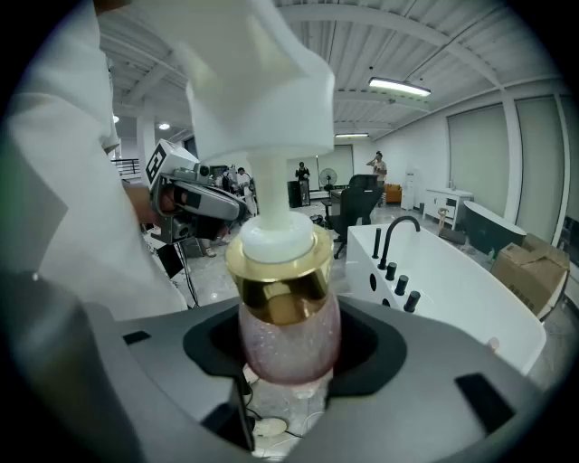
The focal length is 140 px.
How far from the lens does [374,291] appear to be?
69.6 cm

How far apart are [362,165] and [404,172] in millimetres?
2243

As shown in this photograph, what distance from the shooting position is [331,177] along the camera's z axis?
5545mm

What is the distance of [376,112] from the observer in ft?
9.242

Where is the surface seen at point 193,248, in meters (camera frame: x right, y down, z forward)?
(-1.936, 0.373, 2.338)

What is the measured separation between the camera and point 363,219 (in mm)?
1523

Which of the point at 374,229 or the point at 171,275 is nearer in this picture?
the point at 374,229

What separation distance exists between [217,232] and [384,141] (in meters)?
6.746

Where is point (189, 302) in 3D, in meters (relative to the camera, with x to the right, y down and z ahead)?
(-1.335, 0.959, 1.417)

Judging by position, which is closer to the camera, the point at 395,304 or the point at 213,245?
the point at 395,304

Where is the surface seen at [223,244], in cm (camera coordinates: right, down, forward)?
(-144.3, 32.6, 272.9)

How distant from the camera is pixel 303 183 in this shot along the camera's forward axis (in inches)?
187.57

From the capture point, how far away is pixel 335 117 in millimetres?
3376

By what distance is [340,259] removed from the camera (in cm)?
176.6

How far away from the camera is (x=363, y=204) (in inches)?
55.72

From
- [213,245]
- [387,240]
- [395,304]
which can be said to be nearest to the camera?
[395,304]

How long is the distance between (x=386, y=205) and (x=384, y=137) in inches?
113.27

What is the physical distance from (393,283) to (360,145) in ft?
22.035

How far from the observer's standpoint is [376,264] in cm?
71.3

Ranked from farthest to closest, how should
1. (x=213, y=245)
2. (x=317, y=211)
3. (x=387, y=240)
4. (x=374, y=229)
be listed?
(x=317, y=211) > (x=213, y=245) > (x=374, y=229) > (x=387, y=240)

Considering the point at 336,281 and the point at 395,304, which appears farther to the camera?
the point at 336,281

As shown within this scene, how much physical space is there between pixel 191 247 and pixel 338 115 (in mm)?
5135

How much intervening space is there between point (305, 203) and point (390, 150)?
3.954 m
